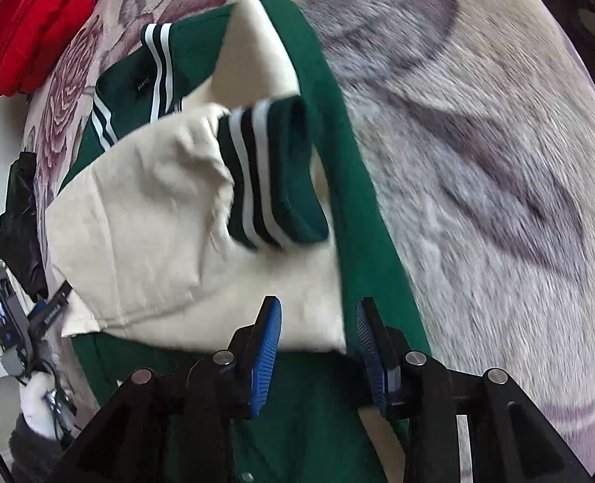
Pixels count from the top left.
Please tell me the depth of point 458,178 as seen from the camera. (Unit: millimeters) 155 mm
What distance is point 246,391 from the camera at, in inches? 2.7 in
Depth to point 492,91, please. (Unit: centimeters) 14.1 cm
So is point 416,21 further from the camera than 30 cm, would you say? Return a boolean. False
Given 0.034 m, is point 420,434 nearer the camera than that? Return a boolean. False
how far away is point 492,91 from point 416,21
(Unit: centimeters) 8.6 cm
